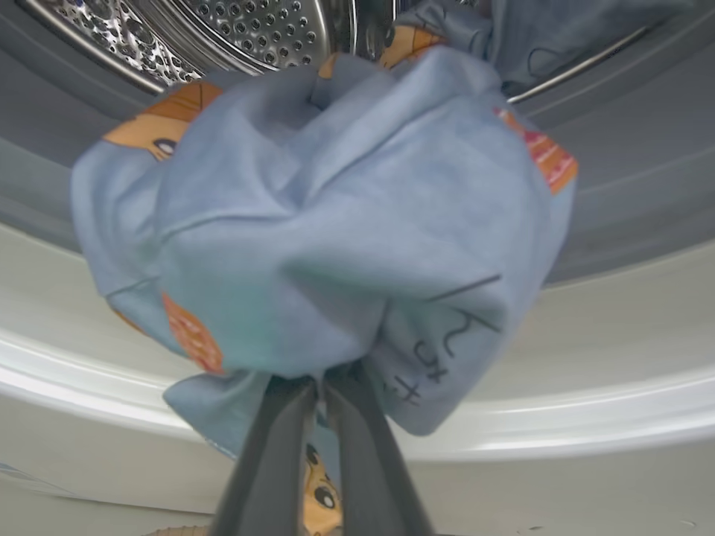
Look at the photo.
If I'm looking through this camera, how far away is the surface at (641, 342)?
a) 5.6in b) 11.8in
a) 5.6in
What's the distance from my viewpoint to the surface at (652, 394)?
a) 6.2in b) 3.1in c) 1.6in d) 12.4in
a) 6.2in
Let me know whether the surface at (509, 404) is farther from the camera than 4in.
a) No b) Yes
b) Yes
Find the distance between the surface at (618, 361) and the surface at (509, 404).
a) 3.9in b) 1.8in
b) 1.8in
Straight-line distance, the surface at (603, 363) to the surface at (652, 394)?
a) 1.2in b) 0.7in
a) 1.2in
